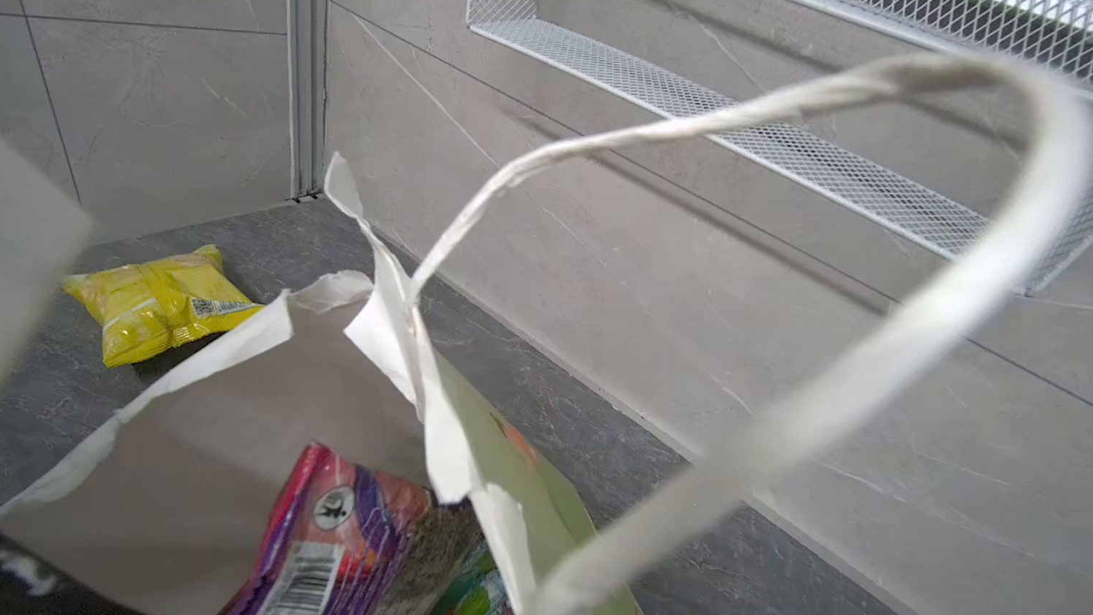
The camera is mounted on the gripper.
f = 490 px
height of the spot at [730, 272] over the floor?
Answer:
Approximately 0.176 m.
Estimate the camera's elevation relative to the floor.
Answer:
Approximately 0.351 m.
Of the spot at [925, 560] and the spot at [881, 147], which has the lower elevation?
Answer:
The spot at [925, 560].
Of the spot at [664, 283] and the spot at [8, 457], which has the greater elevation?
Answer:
The spot at [664, 283].
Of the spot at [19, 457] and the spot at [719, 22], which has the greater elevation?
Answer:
The spot at [719, 22].
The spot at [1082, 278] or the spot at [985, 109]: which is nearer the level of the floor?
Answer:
The spot at [1082, 278].
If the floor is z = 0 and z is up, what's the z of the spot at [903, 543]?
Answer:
Approximately 0.040 m.
